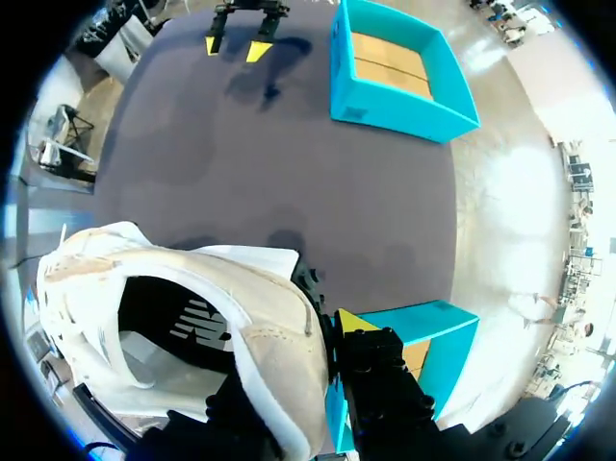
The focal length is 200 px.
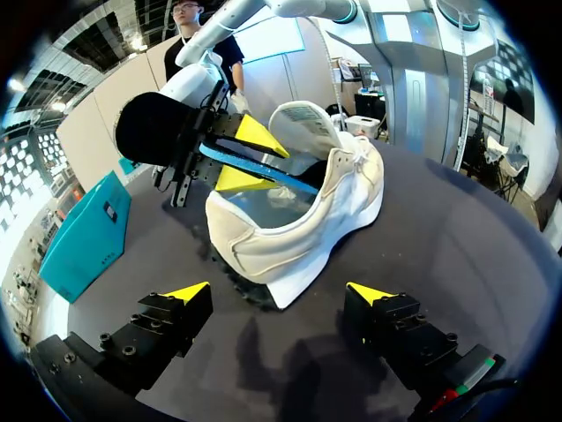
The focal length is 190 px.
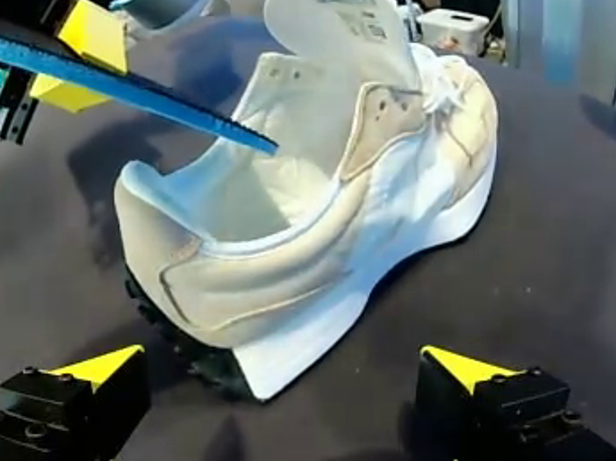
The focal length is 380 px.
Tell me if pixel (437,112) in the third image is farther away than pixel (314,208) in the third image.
yes
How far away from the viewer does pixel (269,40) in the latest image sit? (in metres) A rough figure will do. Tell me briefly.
That's 0.58 meters.
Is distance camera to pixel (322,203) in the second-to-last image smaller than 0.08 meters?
no
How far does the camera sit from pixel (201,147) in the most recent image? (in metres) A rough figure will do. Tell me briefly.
Estimated at 0.37 meters.
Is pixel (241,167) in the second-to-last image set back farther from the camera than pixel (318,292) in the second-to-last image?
no
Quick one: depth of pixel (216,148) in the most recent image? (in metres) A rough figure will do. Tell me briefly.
That's 0.19 meters.
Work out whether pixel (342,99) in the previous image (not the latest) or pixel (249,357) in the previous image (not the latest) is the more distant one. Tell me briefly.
The more distant is pixel (342,99) in the previous image (not the latest).
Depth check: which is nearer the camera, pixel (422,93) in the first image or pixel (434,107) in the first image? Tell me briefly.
Pixel (434,107) in the first image is closest.
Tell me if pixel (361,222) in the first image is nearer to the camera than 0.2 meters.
no
